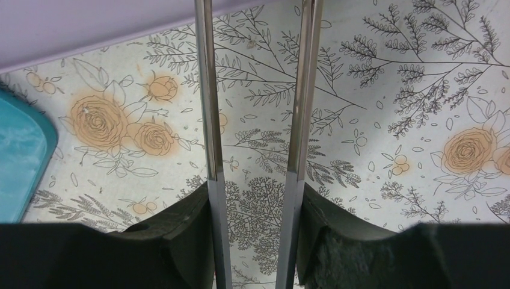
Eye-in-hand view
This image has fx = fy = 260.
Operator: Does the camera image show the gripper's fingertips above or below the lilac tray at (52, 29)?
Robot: Below.
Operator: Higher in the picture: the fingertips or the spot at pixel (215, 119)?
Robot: The spot at pixel (215, 119).
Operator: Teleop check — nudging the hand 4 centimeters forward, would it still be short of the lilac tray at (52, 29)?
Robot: Yes.
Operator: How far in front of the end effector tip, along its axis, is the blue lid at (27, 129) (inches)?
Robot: 1.9 inches.
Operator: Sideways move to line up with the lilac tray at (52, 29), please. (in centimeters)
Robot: Left 12.6 centimeters.
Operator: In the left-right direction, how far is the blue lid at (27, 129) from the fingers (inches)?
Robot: Left 6.5 inches.
